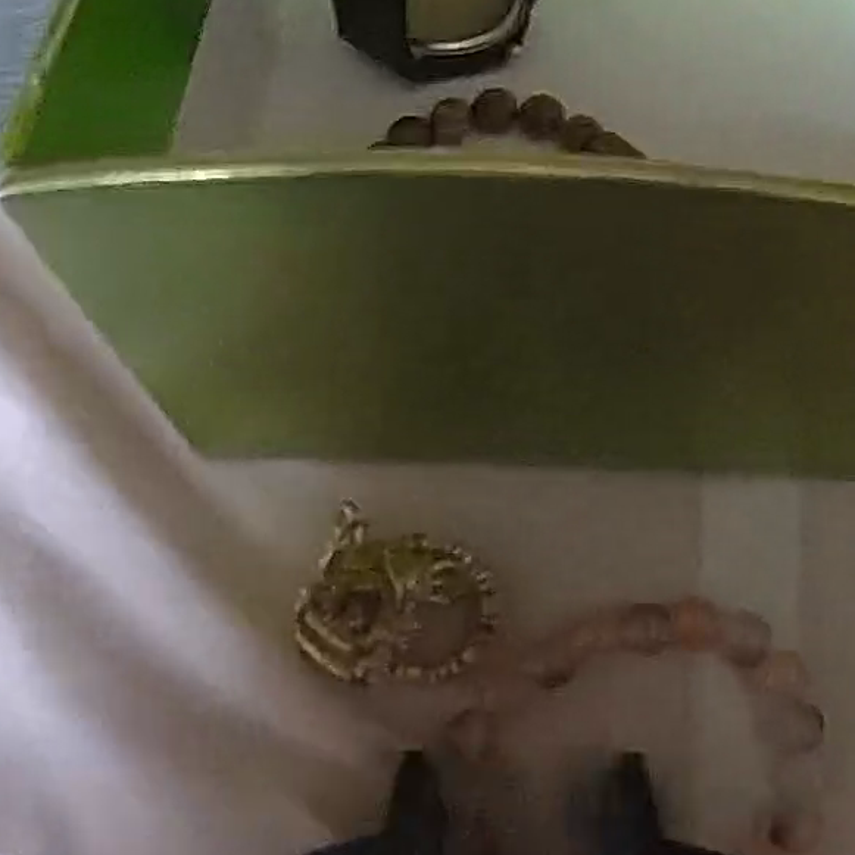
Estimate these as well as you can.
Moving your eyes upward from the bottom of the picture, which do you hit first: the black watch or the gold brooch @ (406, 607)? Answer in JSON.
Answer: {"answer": "the gold brooch"}
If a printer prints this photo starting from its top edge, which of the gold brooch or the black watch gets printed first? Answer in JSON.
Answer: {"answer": "the black watch"}
